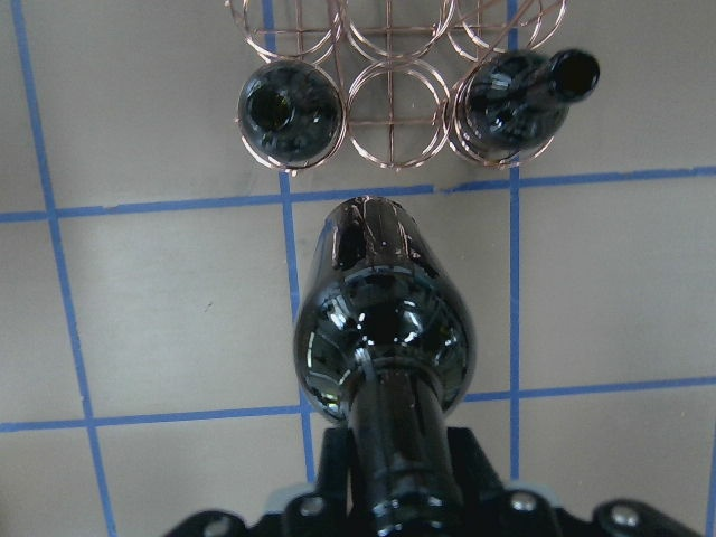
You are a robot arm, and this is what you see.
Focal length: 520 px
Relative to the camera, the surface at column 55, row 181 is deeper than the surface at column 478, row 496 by 41.1 cm.
